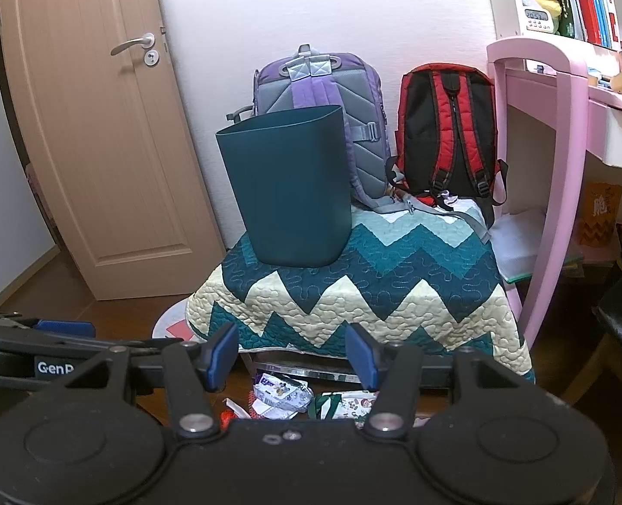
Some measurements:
Operator: If I drew a straight line from the point at <552, 145> to the point at <148, 220>, how long would it be, in inches? Format: JSON
Robot: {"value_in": 55.8}
Operator: Depth of the point at <338, 239> from the viewer, in inches? Format: JSON
Robot: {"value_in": 25.9}
Operator: At what distance from the camera does the point at <279, 22> appear, in inches? Format: JSON
Robot: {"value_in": 30.0}
Operator: Camera distance of the point at <148, 220>, in inches? Format: JSON
Robot: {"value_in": 43.8}
Operator: Farther one, the point at <537, 126> or the point at <524, 77>? Format: JSON
Robot: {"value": "point at <537, 126>"}
Operator: What's the camera's distance to the point at <552, 145>, in inches? Format: JSON
Robot: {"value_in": 28.4}
Operator: For this image, determine the depth of the point at <177, 95>. In inches, please. Format: JSON
Robot: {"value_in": 34.2}
